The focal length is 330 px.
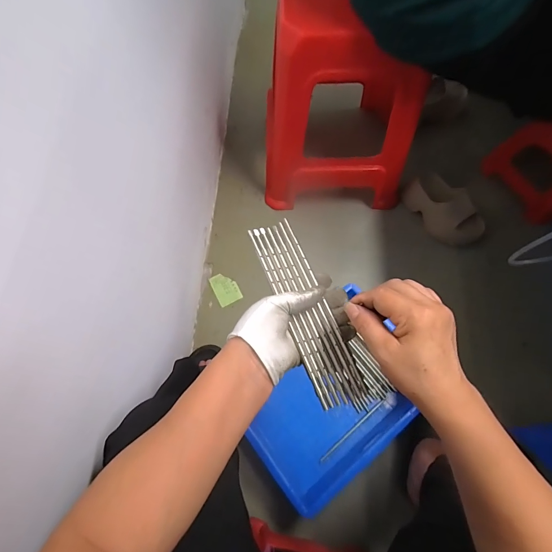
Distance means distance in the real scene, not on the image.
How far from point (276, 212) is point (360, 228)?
25.0 cm

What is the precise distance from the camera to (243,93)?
1157mm

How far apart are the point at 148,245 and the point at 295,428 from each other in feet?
1.741

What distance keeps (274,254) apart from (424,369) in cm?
20.1

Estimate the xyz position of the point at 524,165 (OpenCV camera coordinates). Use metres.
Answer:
(0.690, -0.307, 0.906)

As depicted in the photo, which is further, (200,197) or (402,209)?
(402,209)

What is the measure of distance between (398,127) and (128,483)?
79.1 cm

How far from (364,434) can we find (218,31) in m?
1.138

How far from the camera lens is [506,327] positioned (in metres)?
0.818

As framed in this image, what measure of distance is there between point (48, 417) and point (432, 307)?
0.409 metres

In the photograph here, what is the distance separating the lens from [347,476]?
2.144 ft

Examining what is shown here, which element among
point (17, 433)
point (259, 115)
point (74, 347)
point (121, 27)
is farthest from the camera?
point (259, 115)

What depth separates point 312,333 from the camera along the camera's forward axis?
36.4cm

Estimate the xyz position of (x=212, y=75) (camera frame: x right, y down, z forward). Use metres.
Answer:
(-0.173, -0.546, 0.886)

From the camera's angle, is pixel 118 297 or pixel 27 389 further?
pixel 118 297

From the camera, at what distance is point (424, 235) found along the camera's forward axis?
35.65 inches

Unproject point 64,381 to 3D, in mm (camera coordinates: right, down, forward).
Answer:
(-246, 122, 378)

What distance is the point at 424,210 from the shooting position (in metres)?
0.903

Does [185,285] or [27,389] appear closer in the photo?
[27,389]

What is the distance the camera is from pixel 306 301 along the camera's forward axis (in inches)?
13.61

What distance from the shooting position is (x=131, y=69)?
0.490 meters

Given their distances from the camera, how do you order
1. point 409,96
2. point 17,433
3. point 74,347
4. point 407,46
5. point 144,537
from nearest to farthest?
point 144,537 → point 17,433 → point 74,347 → point 407,46 → point 409,96

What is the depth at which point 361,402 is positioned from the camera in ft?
2.554
